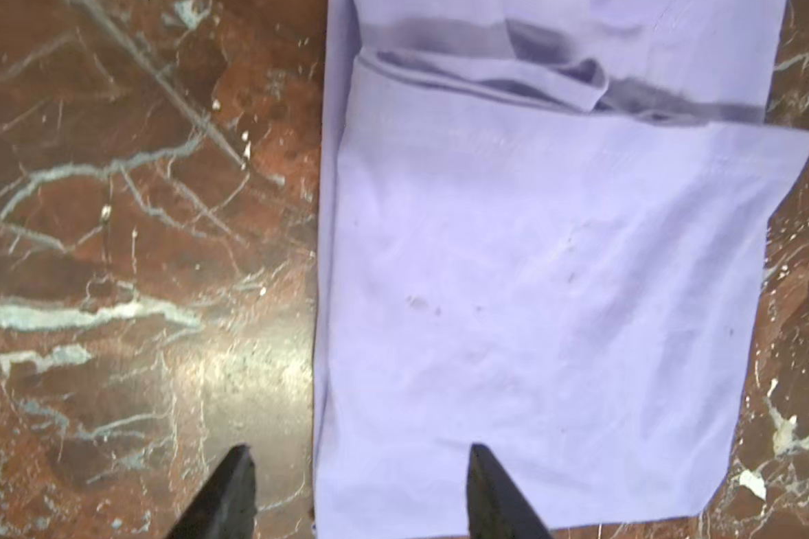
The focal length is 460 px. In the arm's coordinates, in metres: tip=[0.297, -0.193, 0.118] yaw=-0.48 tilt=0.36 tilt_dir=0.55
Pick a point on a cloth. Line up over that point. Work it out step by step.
Cloth: at (543, 263)
Going straight down, the gripper lands at: (304, 290)
Error right in the image ~ 0.104 m
Error up in the image ~ 0.011 m
Image right, in the arm's axes = (cos(yaw), sin(yaw)) = (cos(-0.48), sin(-0.48)) = (0.887, -0.462)
Image up, in the arm's axes = (-sin(yaw), cos(yaw)) = (0.462, 0.887)
Move = error right * image right + error up * image up = 0.104 * (0.887, -0.462) + 0.011 * (0.462, 0.887) = (0.097, -0.038) m
Target = tip + move = (0.297, -0.193) + (0.097, -0.038) = (0.394, -0.231) m
Distance to move = sqrt(0.097**2 + (-0.038)**2) = 0.104 m
Lined up before the move (within 0.02 m)? 0.104 >= 0.02, so no
